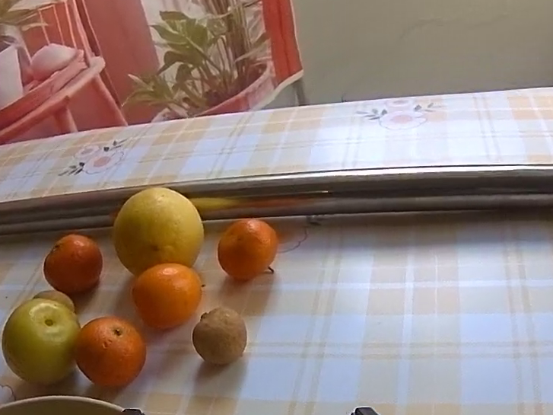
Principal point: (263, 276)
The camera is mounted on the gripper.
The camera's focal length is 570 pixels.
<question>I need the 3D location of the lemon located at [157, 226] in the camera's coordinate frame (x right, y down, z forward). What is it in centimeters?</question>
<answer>(-5.1, -3.5, 32.0)</answer>
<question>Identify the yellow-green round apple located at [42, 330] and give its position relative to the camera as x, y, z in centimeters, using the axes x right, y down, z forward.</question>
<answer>(-10.8, 2.3, 28.9)</answer>
